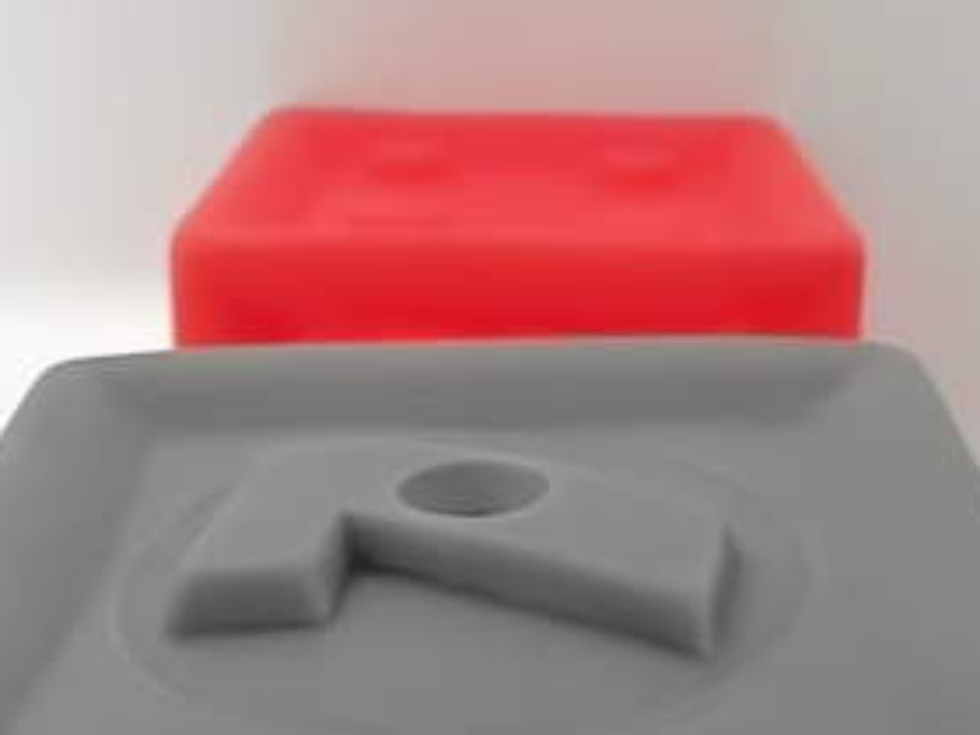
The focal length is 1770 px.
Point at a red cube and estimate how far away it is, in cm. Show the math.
Position in the image: (348, 222)
Edges: (175, 228), (844, 217)
Size in the image = √((844 − 175)² + (228 − 217)²) = 669 px
Real size ≈ 5.5 cm
Depth = focal length × real size ÷ size in the image = 1770 × 5.5 ÷ 669 = 14.6 cm
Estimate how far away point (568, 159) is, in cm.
16.8
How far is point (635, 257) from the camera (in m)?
0.137
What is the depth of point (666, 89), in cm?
18.3
